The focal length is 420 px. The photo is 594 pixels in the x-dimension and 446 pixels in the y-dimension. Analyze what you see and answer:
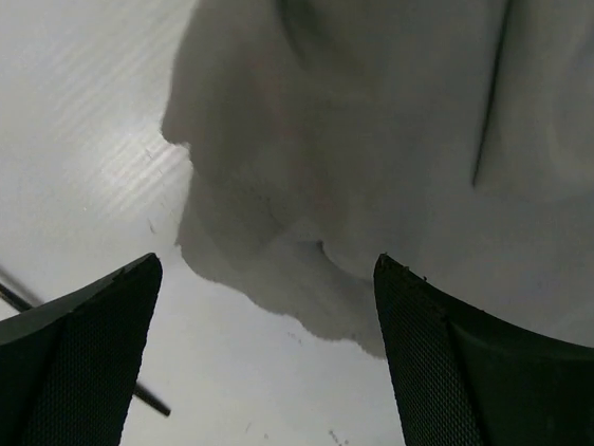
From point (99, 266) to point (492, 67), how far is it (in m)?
0.221

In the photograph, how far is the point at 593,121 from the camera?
0.198 m

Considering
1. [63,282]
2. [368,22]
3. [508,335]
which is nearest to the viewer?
[508,335]

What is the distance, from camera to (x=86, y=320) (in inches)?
3.73

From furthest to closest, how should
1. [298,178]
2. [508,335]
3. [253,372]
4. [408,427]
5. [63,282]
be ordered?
[253,372], [63,282], [298,178], [408,427], [508,335]

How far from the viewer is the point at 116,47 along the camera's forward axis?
0.597 ft

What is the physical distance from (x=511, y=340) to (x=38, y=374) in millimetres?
88

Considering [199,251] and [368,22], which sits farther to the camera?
[199,251]

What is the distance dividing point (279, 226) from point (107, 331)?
11.5 centimetres

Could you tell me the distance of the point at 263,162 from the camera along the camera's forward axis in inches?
7.84

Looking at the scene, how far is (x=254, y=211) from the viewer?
0.207 meters

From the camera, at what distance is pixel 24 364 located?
7.2cm

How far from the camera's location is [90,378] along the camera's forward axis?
97mm

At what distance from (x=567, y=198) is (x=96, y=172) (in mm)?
238

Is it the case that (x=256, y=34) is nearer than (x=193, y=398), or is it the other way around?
(x=256, y=34)

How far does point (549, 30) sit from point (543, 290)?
0.456ft

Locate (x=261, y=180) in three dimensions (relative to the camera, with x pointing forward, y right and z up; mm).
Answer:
(202, -17, 21)

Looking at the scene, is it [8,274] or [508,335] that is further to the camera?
[8,274]

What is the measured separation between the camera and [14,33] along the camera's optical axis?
0.177 m

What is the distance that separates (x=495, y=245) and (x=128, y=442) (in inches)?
10.37

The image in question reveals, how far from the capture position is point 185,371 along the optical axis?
0.839ft

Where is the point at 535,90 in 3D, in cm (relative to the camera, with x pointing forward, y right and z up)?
(19.1, 10.9, 6.1)

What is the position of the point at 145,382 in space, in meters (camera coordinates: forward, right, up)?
(0.257, -0.095, -0.100)
